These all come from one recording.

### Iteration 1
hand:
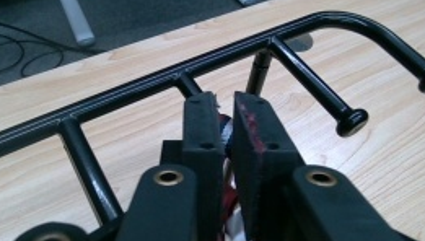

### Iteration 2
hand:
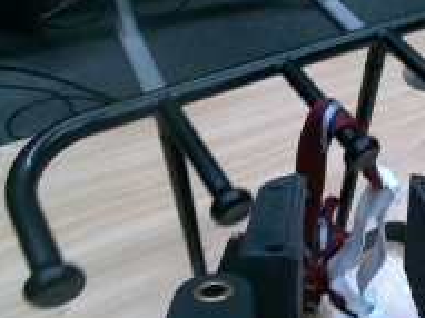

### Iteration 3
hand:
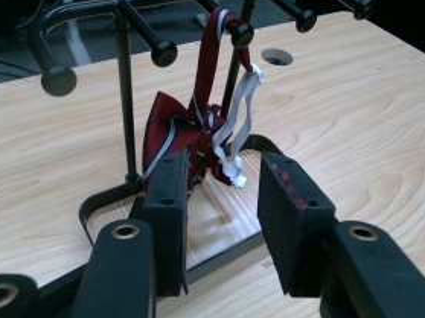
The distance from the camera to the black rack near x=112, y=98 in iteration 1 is 12.2cm.
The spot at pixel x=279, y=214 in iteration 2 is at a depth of 8.7cm.
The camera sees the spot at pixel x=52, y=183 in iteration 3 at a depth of 31.3cm.
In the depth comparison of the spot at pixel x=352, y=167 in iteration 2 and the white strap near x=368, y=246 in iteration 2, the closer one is the spot at pixel x=352, y=167 in iteration 2.
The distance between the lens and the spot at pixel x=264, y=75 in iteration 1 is 16.6cm.
